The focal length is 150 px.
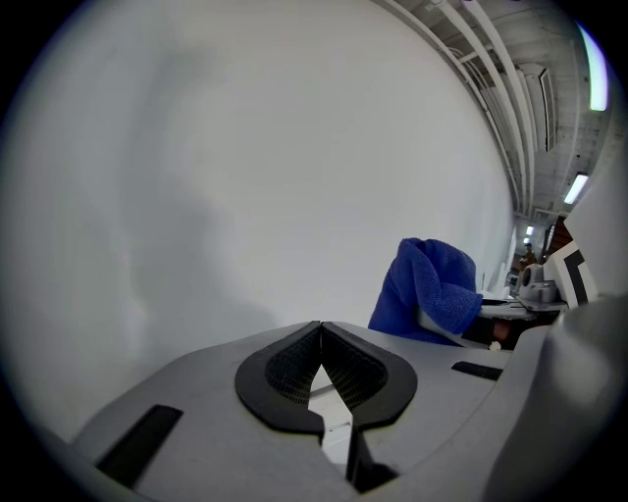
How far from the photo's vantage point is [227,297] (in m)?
0.345

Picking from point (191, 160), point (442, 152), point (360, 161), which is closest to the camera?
point (191, 160)

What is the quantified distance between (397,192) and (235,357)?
0.536 metres

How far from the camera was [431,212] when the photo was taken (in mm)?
494

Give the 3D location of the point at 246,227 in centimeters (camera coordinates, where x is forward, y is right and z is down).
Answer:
(33.0, -16.8, -5.2)

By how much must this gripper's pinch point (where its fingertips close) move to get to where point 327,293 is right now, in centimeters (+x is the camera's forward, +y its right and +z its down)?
(31.3, 2.1, 7.5)

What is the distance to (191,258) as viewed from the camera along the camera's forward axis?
0.303 m

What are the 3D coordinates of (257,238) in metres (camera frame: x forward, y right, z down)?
(0.341, -0.144, -0.027)

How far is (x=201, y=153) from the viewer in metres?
0.262

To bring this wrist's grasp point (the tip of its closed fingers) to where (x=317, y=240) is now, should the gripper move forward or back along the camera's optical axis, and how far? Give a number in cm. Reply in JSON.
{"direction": "forward", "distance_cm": 27.4}

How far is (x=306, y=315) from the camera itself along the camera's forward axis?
418 millimetres

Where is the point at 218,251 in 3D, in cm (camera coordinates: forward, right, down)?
(32.0, -24.0, 0.4)

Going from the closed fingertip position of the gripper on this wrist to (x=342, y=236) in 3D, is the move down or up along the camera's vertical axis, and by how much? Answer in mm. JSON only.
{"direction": "up", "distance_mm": 90}

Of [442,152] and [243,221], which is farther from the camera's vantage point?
[442,152]

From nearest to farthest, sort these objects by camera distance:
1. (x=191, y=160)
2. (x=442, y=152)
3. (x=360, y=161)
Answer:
(x=191, y=160) < (x=360, y=161) < (x=442, y=152)

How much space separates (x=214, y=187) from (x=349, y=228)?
360mm

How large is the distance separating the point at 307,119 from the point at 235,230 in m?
0.344

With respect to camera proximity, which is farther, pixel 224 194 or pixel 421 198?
pixel 421 198

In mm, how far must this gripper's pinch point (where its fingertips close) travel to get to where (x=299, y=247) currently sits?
276

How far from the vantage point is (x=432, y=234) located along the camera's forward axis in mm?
515

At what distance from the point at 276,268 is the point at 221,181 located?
24.9cm

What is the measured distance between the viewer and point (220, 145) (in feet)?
0.894

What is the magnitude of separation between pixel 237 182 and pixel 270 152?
0.107 meters

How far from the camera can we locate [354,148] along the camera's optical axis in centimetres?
36.5

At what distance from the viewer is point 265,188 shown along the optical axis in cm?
32.5

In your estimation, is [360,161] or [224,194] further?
[360,161]

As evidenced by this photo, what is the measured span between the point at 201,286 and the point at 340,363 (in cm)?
39.7
